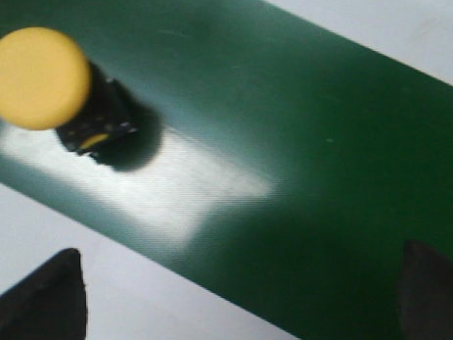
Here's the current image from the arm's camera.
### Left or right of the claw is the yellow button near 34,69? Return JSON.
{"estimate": "left"}

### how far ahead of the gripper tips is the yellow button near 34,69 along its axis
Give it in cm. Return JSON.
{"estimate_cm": 5.0}

